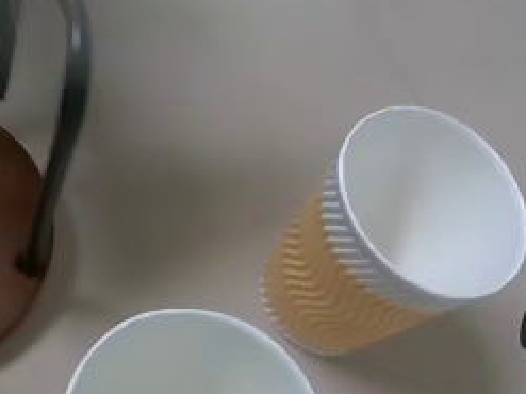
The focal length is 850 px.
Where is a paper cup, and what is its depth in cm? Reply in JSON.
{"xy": [412, 233], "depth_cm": 33.2}
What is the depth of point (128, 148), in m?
0.346
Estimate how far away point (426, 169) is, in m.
0.325
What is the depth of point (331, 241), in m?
0.287
